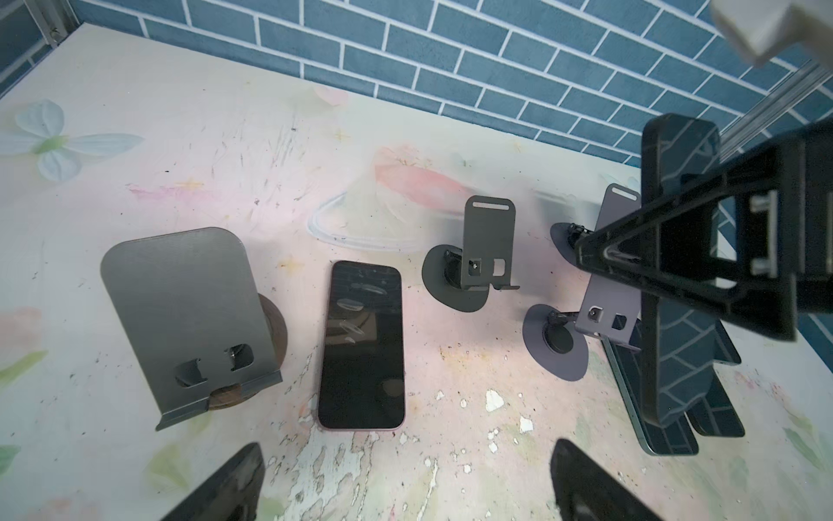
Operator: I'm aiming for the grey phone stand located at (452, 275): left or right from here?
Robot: right
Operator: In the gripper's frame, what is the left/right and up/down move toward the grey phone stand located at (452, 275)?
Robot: 0.058 m to the right, 0.055 m down
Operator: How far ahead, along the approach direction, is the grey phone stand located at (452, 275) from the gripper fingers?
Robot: about 0.243 m
